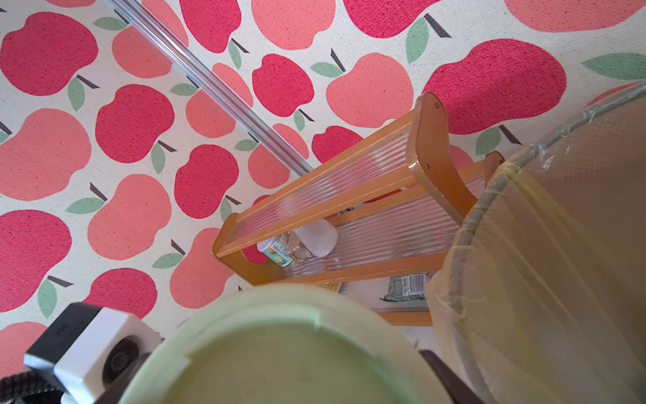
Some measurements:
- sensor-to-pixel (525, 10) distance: 0.388 m
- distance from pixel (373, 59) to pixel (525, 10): 0.206 m
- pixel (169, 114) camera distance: 0.704 m
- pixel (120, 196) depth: 0.623 m
